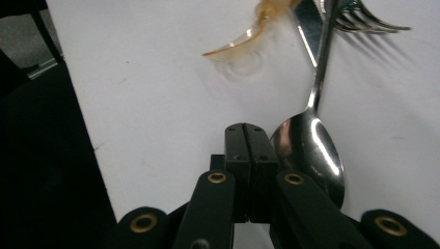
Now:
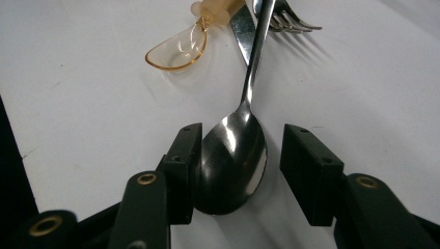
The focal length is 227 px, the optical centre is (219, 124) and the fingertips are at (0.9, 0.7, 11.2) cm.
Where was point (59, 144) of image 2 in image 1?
[127, 139]
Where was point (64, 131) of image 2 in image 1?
[131, 126]
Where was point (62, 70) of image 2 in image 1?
[128, 66]
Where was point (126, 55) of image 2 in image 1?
[188, 53]
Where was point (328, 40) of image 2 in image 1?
[409, 41]
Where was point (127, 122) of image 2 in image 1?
[190, 121]
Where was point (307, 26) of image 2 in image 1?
[390, 26]
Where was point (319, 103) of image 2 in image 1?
[398, 111]
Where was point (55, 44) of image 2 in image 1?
[121, 41]
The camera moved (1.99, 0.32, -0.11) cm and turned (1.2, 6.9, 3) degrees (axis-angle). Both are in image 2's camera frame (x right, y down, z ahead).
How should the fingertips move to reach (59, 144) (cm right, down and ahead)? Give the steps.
In image 1: (127, 139)
Lens distortion: small
Without the rotation = (127, 139) rotated by (-1.2, -6.9, -3) degrees = (94, 151)
Parallax in x = 94 - 59 = 35 px
Pixels from centre = 94 - 219 = -125 px
Depth = (focal length × move right - pixels from centre × move ahead) / parallax = (227 × 1.99 - (-125) × (-0.11)) / 35 = (451.73 - 13.75) / 35 = 437.98 / 35 = 12.5 cm
Right of the camera = (x - centre x) × depth / focal length = (59 - 219) × 12.5 / 227 = -8.8 cm
Down from the camera = (y - centre y) × depth / focal length = (144 - 124) × 12.5 / 227 = 1.1 cm
Offset = (right, down, depth) - fingertips = (-8.8, 1.1, 12.5) - (0.9, 0.7, 11.2) = (-9.7, 0.4, 1.3) cm
Between the fingers? no
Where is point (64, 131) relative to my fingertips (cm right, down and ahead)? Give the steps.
In image 1: (131, 126)
Lens distortion: small
Without the rotation = (131, 126) rotated by (-1.2, -6.9, -3) degrees = (98, 137)
Parallax in x = 98 - 64 = 34 px
Pixels from centre = 98 - 219 = -121 px
Depth = (focal length × move right - pixels from centre × move ahead) / parallax = (227 × 1.99 - (-121) × (-0.11)) / 34 = (451.73 - 13.31) / 34 = 438.42 / 34 = 12.9 cm
Right of the camera = (x - centre x) × depth / focal length = (64 - 219) × 12.9 / 227 = -8.8 cm
Down from the camera = (y - centre y) × depth / focal length = (131 - 124) × 12.9 / 227 = 0.4 cm
Offset = (right, down, depth) - fingertips = (-8.8, 0.4, 12.9) - (0.9, 0.7, 11.2) = (-9.7, -0.3, 1.7) cm
Between the fingers? no
